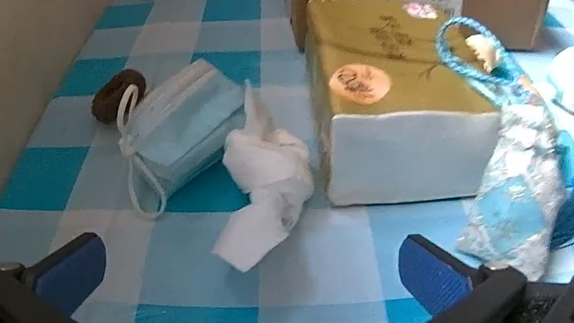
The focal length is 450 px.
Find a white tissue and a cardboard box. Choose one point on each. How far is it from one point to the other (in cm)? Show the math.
White tissue: at (266, 159), depth ≈ 22.0 cm
Cardboard box: at (403, 130), depth ≈ 20.4 cm
Difference in the image plane ≈ 6.6 cm
Depth difference = 22.0 - 20.4 = 1.6 cm
Straight-line distance = √(difference in the image plane² + depth difference²) = √(6.6² + 1.6²) = 6.8 cm
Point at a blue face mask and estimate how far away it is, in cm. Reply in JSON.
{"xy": [175, 132], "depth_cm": 24.0}
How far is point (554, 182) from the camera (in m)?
0.171
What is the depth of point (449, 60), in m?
0.220
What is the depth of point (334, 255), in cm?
21.1
